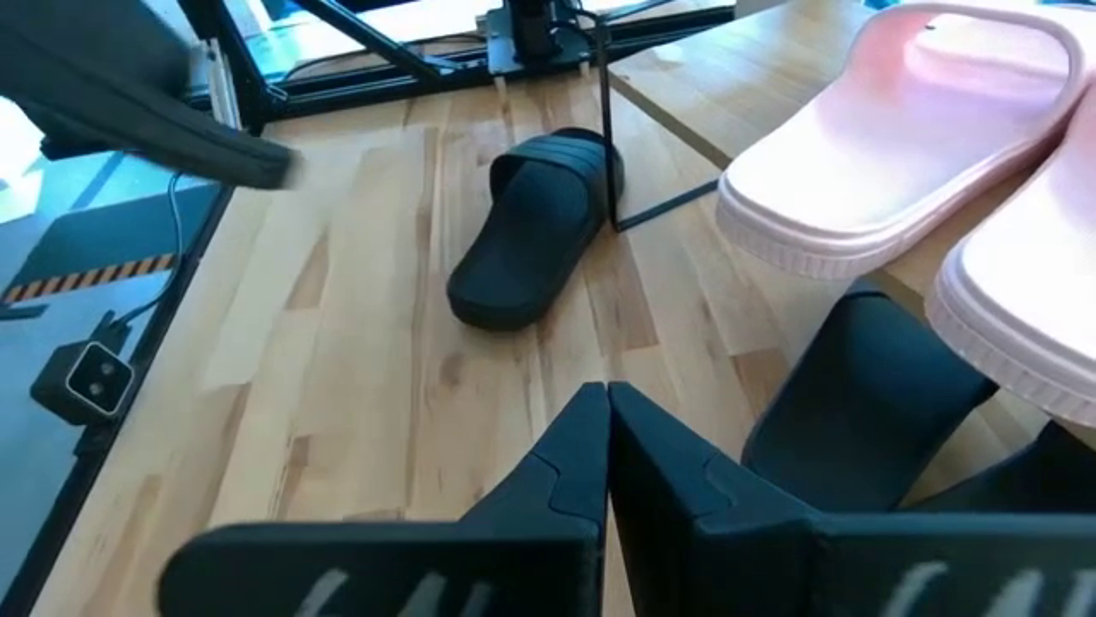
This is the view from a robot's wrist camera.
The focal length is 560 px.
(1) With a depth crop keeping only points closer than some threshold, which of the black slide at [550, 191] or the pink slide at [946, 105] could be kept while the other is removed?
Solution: the pink slide
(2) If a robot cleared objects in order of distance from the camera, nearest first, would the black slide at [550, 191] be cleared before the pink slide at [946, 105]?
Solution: no
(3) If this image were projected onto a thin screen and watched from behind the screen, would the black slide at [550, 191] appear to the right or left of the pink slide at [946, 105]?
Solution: right
